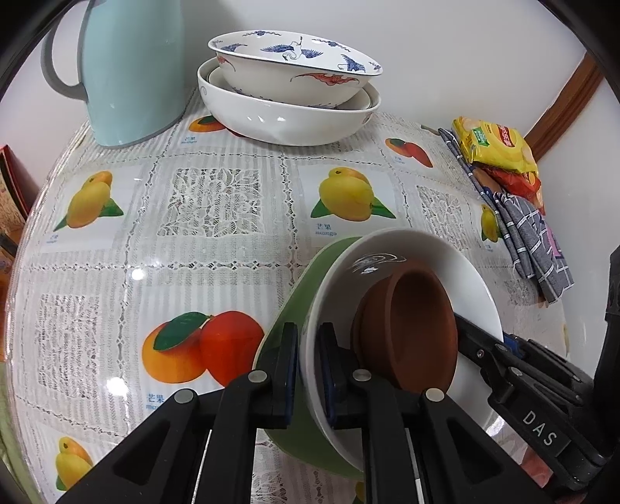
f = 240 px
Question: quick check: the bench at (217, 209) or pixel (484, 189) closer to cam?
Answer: The bench at (217, 209) is the nearer one.

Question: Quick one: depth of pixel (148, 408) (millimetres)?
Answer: 106 mm, roughly.

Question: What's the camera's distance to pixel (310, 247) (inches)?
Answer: Pixel (310, 247) sits about 6.9 in away.

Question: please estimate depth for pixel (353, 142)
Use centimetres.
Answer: About 25.4 cm.

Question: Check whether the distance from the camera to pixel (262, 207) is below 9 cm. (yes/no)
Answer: no

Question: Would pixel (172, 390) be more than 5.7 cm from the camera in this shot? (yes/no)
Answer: yes

